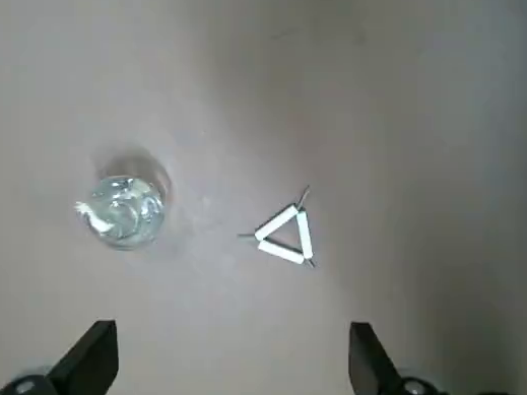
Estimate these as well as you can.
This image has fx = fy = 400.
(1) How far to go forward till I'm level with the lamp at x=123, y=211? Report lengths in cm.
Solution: 22.2 cm
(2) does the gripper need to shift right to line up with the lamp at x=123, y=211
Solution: No
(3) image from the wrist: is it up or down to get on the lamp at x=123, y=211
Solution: Up
